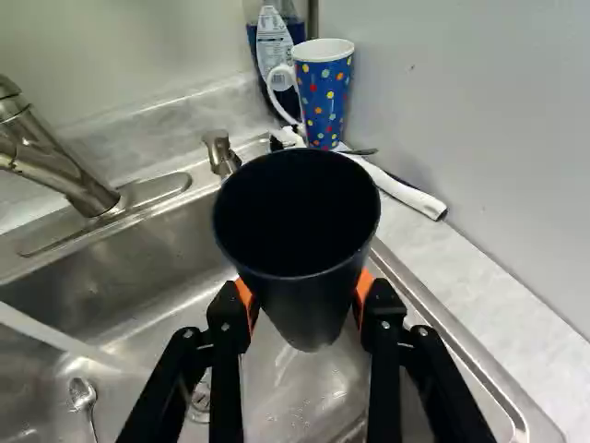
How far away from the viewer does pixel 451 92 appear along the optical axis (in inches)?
8.87

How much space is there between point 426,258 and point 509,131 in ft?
0.484

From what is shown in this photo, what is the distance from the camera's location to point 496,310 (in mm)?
228

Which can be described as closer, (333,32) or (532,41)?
(532,41)

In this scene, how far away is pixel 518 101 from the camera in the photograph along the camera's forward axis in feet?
0.596

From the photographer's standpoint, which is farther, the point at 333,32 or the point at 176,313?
the point at 176,313

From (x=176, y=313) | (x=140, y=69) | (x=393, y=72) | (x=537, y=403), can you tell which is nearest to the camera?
(x=537, y=403)

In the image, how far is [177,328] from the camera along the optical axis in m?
0.427

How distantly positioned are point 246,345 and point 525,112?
0.284 m

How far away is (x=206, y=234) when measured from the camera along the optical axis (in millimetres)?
397

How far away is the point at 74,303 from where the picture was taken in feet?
1.126

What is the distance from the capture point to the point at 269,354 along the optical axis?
403 millimetres

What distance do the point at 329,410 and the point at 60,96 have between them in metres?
0.614

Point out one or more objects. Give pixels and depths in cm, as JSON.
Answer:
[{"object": "spoon", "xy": [84, 396], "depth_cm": 35.6}, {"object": "black cup", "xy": [298, 216], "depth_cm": 16.2}, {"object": "soap bottle", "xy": [275, 46], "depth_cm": 32.7}, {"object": "white-handled brush", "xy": [396, 191], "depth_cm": 31.1}, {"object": "dotted blue mug", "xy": [324, 92], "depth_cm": 31.2}]

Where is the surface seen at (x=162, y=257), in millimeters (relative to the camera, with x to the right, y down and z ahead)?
(-245, 47, 380)

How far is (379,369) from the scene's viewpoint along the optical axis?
0.100 metres

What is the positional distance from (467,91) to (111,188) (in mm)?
468

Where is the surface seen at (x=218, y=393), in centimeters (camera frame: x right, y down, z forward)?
(-3.6, 6.8, 9.1)
